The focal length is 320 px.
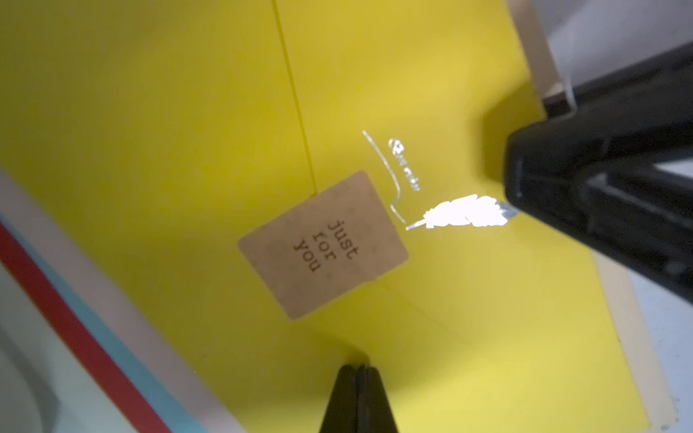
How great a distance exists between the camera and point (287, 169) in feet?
0.281

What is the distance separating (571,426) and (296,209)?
12.2cm

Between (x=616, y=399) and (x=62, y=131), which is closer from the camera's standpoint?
(x=62, y=131)

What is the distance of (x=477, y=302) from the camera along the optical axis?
0.102 metres

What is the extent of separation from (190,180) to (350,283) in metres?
0.051

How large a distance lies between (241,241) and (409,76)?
2.39 inches

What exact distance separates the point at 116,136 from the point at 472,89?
0.090 meters

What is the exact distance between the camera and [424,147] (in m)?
0.085

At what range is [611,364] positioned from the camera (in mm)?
110

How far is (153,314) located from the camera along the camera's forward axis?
96 millimetres

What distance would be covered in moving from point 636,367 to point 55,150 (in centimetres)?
18.8

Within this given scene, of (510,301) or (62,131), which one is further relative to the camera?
(510,301)

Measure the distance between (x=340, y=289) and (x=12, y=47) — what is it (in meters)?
0.094

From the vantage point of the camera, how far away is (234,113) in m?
0.081

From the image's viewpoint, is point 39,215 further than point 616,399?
No

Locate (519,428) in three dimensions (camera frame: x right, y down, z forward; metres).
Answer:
(0.061, 0.070, 0.114)

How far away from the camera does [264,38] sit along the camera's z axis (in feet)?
0.251

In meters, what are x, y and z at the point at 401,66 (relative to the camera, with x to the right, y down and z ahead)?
(0.014, -0.035, 0.079)

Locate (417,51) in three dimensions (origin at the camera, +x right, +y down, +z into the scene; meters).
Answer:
(0.018, -0.039, 0.078)

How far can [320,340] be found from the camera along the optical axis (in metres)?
0.102

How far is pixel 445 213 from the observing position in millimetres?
92
